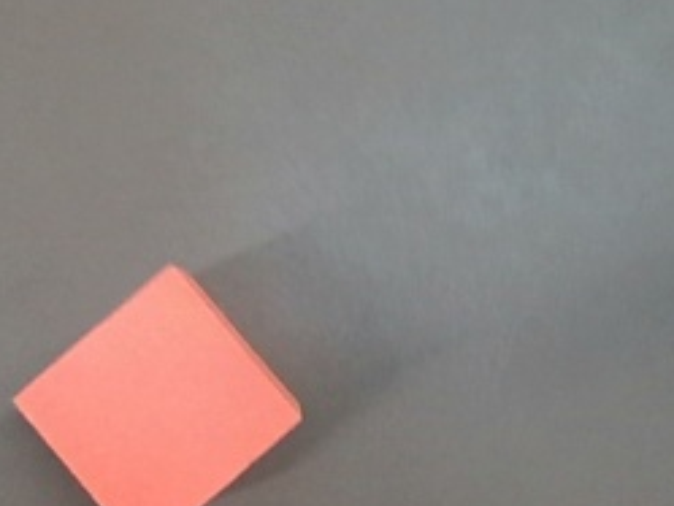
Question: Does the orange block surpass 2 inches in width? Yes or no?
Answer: yes

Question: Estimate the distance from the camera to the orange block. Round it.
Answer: The camera is 12 inches from the orange block.

